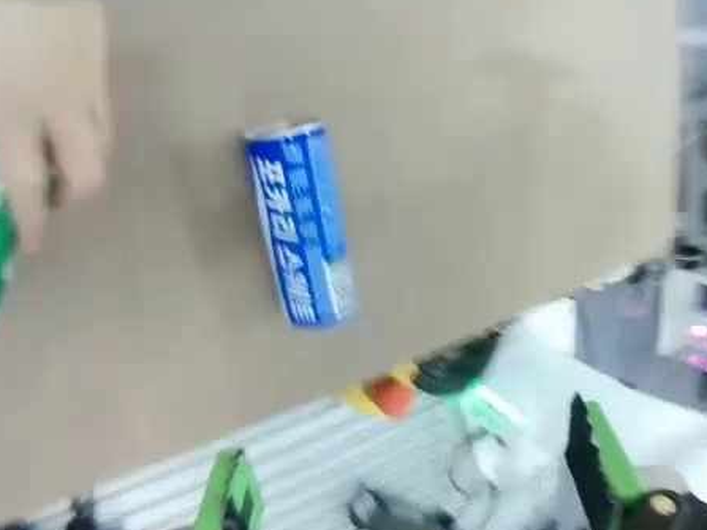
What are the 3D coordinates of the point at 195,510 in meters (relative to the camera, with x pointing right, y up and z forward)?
(-0.176, -0.266, 0.573)

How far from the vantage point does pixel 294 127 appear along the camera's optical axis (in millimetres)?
380

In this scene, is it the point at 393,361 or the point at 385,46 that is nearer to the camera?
the point at 385,46

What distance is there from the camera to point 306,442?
2.049 feet

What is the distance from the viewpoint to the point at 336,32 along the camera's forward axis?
37.6cm

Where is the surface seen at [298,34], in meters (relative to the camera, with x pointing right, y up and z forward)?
(-0.038, 0.155, 0.364)

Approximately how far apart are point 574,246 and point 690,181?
6.775 ft

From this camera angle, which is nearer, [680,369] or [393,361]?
[393,361]

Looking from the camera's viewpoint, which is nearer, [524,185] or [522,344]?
[524,185]

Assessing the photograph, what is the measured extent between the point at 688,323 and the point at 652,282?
0.477 meters

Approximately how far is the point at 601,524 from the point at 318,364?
1.168 ft

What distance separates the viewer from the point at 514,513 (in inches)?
34.09

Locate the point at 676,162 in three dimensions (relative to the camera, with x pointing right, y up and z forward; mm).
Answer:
(401, 133, 631)

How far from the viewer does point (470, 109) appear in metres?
0.452

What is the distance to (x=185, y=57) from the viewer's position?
1.089 ft

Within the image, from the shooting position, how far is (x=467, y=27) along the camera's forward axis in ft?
1.401

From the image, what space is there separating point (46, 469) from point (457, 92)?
16.65 inches

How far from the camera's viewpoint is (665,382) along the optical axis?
2.538m

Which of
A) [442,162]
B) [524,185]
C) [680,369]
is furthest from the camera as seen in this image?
[680,369]

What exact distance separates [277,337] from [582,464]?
31.9cm

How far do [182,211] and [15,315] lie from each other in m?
0.129

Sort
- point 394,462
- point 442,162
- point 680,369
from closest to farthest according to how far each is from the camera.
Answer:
point 442,162 < point 394,462 < point 680,369

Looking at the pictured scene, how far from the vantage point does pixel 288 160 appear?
0.336 metres
